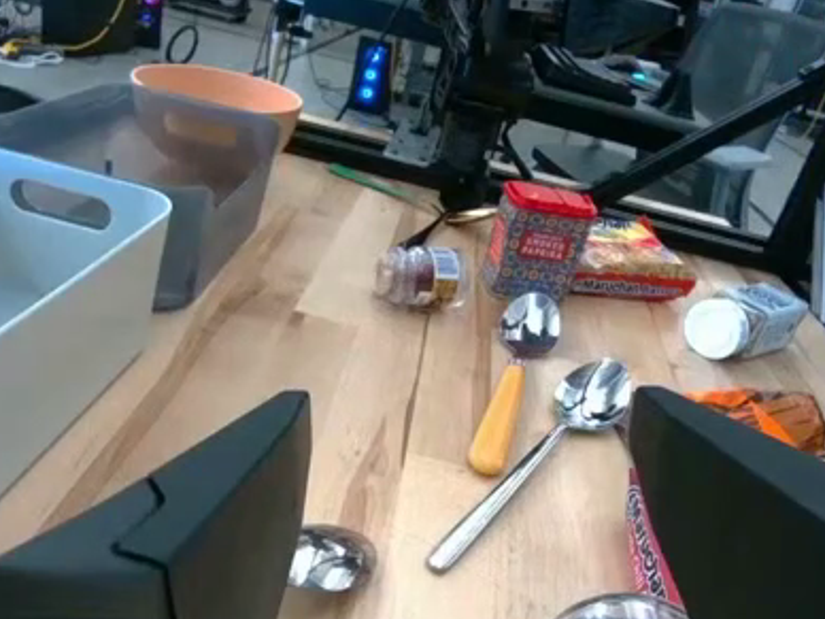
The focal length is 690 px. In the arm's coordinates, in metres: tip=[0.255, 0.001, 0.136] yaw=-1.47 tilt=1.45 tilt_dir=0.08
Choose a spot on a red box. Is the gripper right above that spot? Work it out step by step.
Red box: at (545, 239)
Where the gripper would land: below the image
Offset right in the image ≈ 0.113 m
Offset up in the image ≈ 0.391 m
Image right, in the arm's axes = (cos(yaw), sin(yaw)) = (cos(-1.47), sin(-1.47)) = (0.101, -0.995)
Image up, in the arm's axes = (-sin(yaw), cos(yaw)) = (0.995, 0.101)
Move = offset right × image right + offset up × image up = 0.113 × (0.101, -0.995) + 0.391 × (0.995, 0.101) = (0.400, -0.073) m
Target = tip + move = (0.255, 0.001) + (0.400, -0.073) = (0.655, -0.072) m
Distance to move = √(0.400² + (-0.073)²) = 0.407 m
Lined up (within 0.02 m)? 0.407 ≥ 0.02, so no
